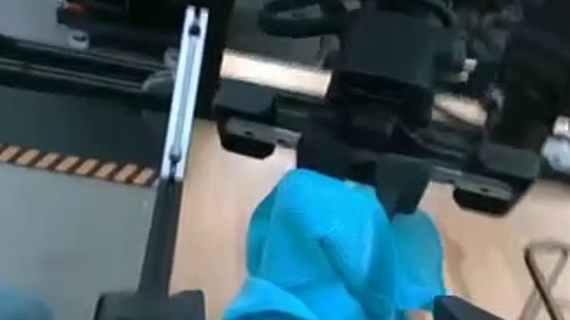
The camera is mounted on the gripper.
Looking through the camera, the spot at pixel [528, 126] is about 608 mm away.
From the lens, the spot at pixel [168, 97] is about 542 mm away.
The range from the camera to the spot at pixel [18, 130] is 1949 mm.
